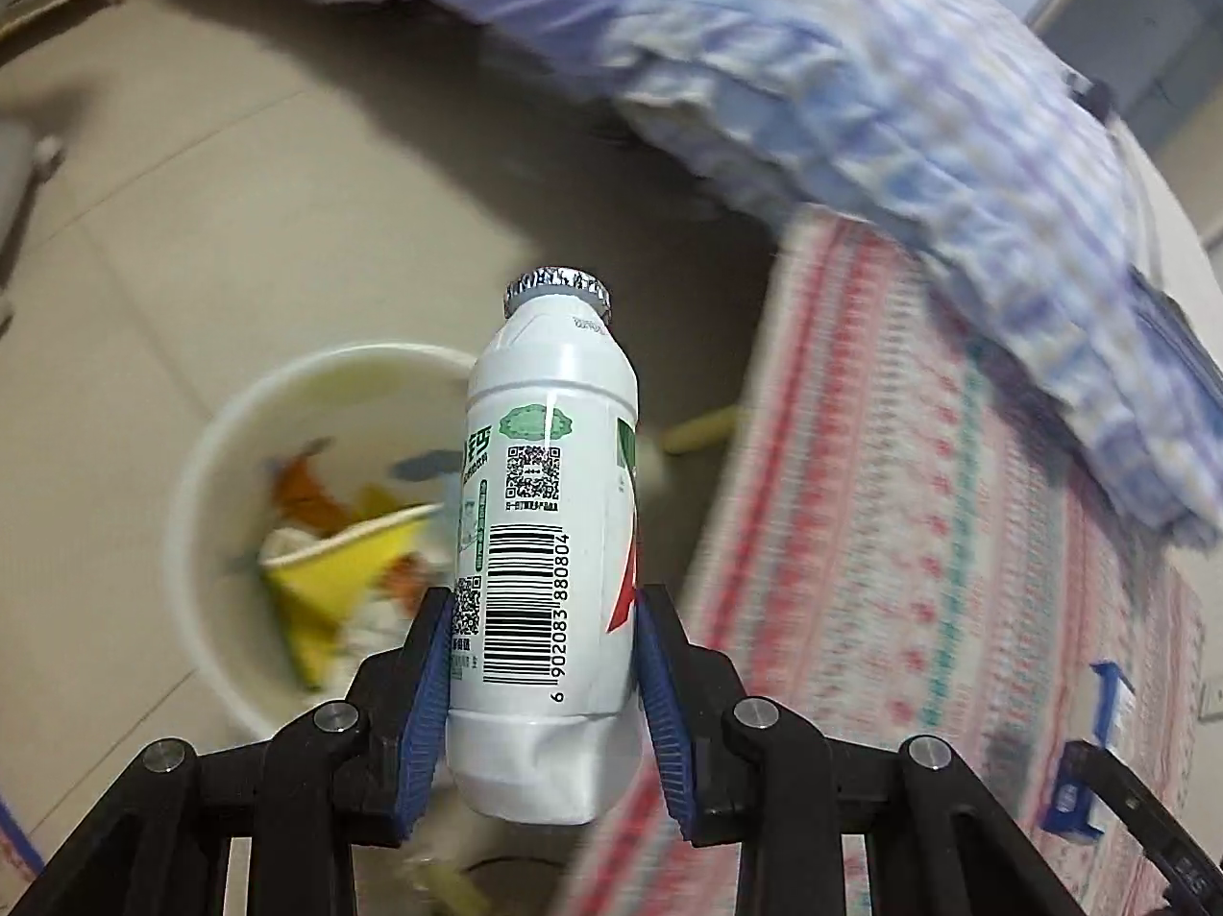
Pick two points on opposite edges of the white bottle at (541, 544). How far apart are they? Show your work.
Actual span ~ 3.5 cm
Edge pixels: (459, 541), (634, 549)
Span in pixels = sqrt((634 - 459)**2 + (549 - 541)**2) = 175 px
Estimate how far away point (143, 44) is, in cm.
71.0
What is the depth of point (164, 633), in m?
0.434
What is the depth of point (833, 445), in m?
0.288
